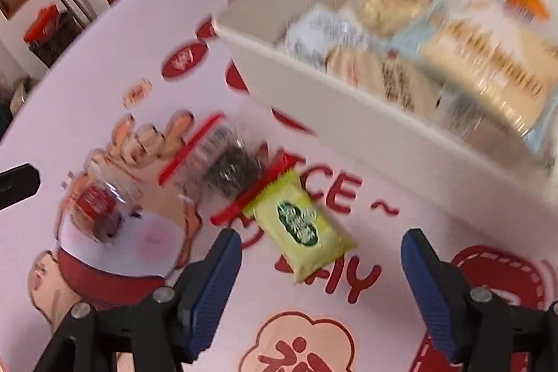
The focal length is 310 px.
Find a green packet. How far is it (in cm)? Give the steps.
Position in the image: (285, 212)
Edges: (267, 186), (326, 264)
Size in the image = sqrt((326 - 267)^2 + (264 - 186)^2) = 98 px
Real size ≈ 6.9 cm
Depth = focal length * real size / size in the image = 310 * 6.9 / 98 = 21.8 cm
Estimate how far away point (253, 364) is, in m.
0.168
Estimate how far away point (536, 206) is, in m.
0.127
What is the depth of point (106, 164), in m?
0.254
